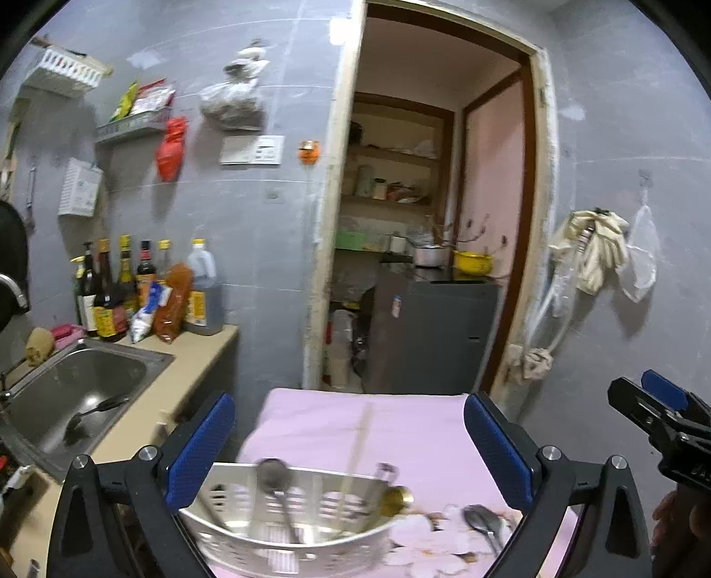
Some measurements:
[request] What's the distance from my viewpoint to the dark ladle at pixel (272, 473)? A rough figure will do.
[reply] 19cm
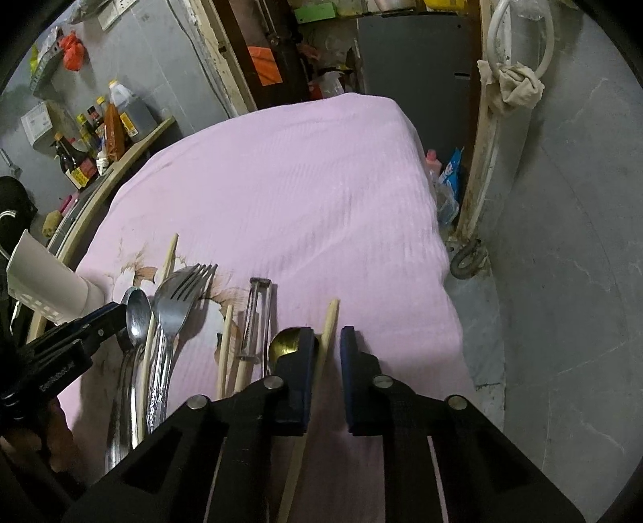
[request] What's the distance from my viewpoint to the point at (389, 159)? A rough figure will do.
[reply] 19cm
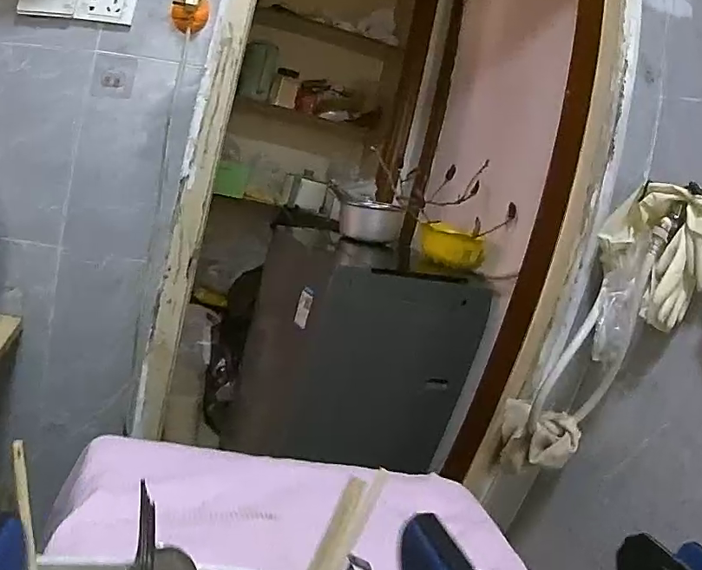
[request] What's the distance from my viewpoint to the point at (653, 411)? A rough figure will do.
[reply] 86cm
